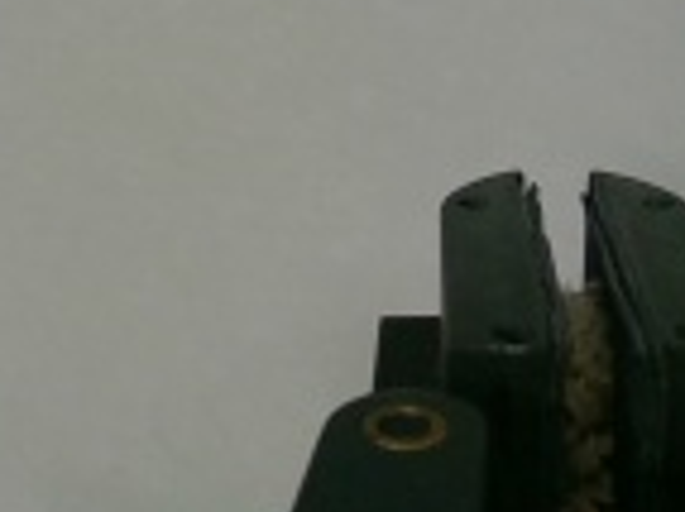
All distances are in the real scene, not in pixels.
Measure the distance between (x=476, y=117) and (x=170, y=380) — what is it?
0.202ft

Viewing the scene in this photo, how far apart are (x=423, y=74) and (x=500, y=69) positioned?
1.3 cm

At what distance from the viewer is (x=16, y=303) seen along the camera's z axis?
17.0 cm

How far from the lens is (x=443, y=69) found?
17.0 centimetres

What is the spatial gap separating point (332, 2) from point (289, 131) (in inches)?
1.05

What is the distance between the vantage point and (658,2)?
165 mm

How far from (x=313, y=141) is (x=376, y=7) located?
0.028m

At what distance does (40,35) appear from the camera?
0.634 ft

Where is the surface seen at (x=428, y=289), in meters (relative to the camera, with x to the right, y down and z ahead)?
(0.013, 0.005, 0.153)

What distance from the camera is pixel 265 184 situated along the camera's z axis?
168 millimetres

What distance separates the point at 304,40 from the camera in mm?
179

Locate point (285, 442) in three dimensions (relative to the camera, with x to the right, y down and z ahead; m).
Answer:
(-0.007, 0.026, 0.149)

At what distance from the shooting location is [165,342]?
0.160 meters

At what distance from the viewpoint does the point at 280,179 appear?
168 mm

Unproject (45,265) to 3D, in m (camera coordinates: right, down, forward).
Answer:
(-0.046, 0.001, 0.171)

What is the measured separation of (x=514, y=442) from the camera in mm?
75

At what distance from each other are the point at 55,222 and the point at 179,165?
22mm
